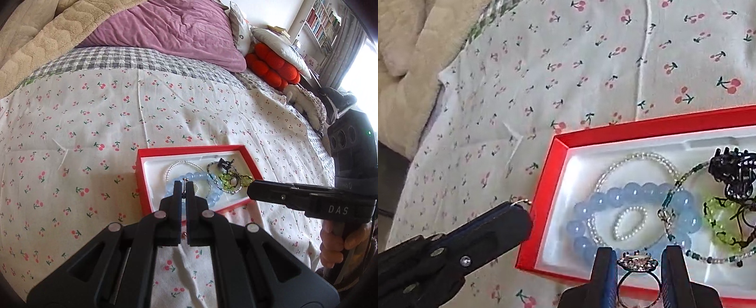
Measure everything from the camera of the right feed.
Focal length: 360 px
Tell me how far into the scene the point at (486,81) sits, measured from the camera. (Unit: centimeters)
48 cm
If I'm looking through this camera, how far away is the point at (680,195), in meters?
0.17 m
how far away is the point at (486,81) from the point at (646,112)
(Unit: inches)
11 in
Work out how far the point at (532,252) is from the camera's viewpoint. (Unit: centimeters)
22 cm
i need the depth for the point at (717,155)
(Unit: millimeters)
167 mm
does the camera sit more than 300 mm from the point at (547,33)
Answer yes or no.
yes
